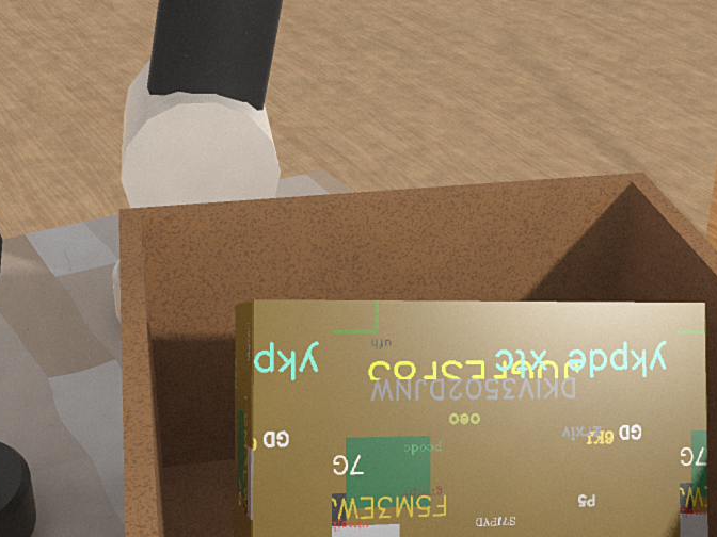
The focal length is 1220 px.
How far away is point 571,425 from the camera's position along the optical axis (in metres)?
0.528

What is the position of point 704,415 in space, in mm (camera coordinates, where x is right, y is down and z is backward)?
(155, 66, -542)

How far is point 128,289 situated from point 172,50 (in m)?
0.248

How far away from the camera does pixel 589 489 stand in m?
0.529

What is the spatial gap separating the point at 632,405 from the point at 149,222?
274mm

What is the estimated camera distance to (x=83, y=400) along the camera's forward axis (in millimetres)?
798

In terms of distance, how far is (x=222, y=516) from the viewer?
69.2 cm

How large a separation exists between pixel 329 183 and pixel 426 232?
420mm

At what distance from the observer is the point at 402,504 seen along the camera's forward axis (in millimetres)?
510

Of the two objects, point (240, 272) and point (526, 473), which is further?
point (240, 272)

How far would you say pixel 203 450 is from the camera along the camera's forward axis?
2.398 feet

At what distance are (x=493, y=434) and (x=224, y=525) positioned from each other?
224 mm

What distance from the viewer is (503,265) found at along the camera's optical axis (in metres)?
0.707

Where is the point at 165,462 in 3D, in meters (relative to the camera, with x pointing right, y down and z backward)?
(-0.115, 0.116, -0.730)

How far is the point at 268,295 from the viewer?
688mm

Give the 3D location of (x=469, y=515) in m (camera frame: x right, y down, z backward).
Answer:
(0.047, 0.105, -0.516)

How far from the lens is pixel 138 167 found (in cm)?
78.6

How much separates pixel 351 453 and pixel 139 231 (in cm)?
19.5

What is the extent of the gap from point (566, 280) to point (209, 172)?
9.55 inches
